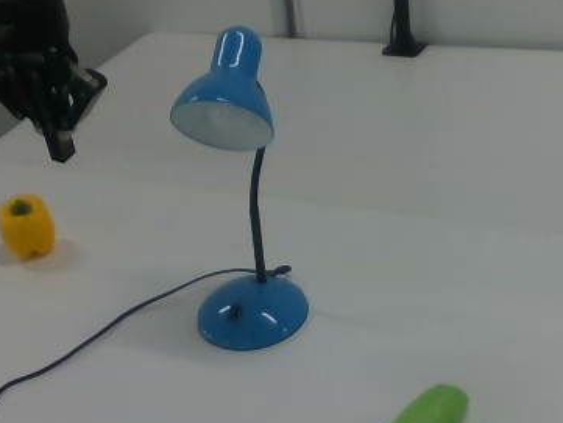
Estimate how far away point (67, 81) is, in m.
0.83
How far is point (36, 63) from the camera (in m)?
0.81
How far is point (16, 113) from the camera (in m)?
0.86
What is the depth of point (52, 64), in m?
0.80
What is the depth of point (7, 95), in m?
0.85
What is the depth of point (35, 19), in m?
0.77
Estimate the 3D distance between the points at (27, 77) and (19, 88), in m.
0.01
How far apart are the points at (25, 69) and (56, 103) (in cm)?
4.0
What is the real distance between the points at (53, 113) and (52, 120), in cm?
1.0
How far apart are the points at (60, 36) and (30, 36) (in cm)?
2.8
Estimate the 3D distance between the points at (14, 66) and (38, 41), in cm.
5.2
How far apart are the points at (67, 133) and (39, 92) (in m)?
0.06
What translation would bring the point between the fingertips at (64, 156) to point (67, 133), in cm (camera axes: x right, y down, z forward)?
0.8, -2.0, -2.1
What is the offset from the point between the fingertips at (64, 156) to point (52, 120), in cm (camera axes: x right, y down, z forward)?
-0.1, -2.8, -4.4
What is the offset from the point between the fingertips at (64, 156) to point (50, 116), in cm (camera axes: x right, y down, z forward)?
-0.1, -3.2, -4.7
